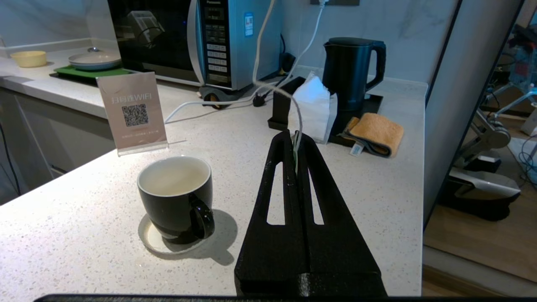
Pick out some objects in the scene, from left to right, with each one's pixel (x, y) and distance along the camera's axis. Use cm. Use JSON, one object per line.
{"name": "yellow bowl", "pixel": [32, 58], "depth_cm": 108.7}
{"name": "green cutting board", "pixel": [69, 69], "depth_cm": 100.0}
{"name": "QR code sign", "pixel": [134, 115], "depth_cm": 53.8}
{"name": "white saucer", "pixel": [152, 239], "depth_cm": 37.2}
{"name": "black mug", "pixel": [175, 193], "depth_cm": 38.7}
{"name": "microwave oven", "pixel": [213, 43], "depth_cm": 76.2}
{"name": "black tray", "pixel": [281, 104], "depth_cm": 63.1}
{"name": "white tissue pack", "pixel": [318, 109], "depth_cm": 60.9}
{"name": "black electric kettle", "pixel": [346, 66], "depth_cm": 71.7}
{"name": "brown towel", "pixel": [381, 136], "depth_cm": 59.4}

